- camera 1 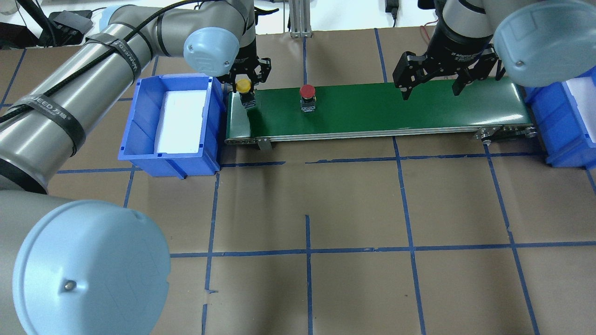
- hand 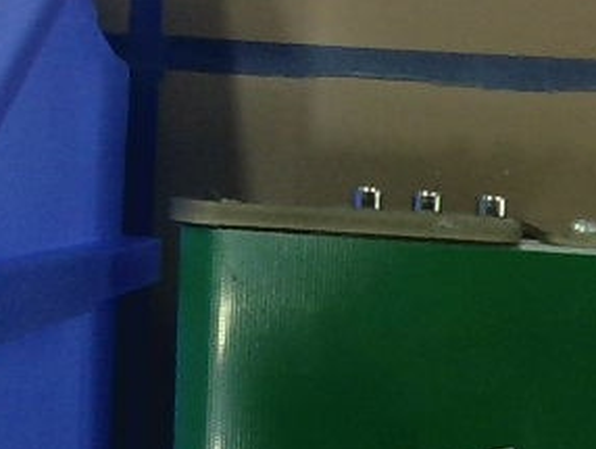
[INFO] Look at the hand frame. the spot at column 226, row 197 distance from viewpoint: 294 millimetres.
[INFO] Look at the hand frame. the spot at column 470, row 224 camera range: 212 millimetres.
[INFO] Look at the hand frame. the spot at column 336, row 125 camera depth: 288 millimetres.
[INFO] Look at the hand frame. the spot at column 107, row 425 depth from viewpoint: 289 millimetres.
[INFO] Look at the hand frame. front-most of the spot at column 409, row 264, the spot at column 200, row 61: The spot at column 409, row 264.
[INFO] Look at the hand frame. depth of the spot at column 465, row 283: 213 millimetres.
